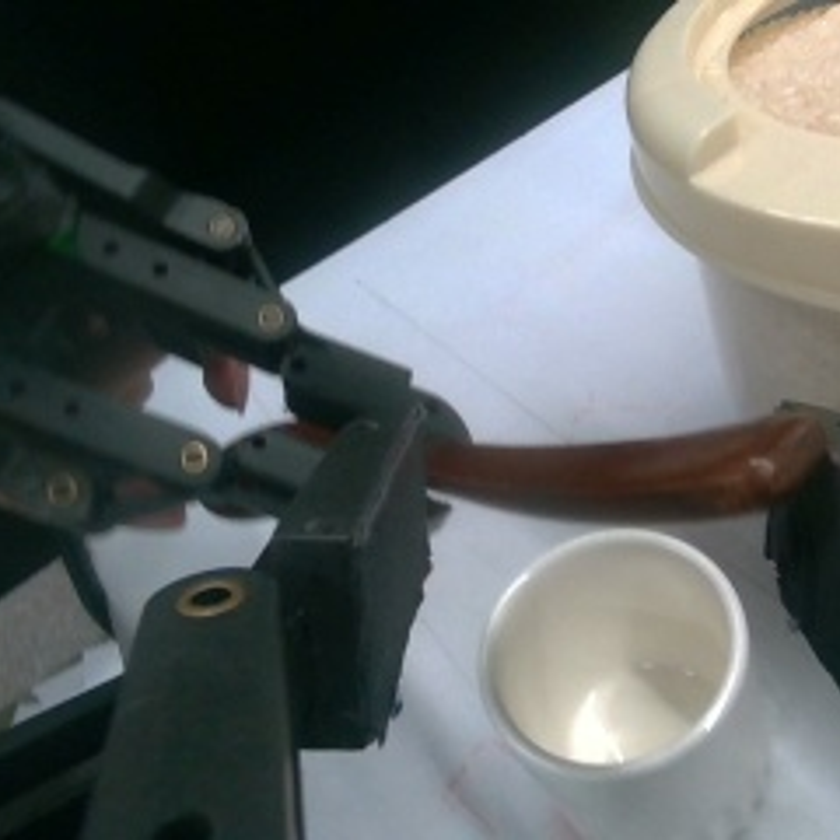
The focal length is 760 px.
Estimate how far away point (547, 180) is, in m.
0.495
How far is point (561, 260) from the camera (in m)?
0.426
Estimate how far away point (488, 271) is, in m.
0.441
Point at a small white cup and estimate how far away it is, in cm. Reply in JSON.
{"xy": [628, 715], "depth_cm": 22.5}
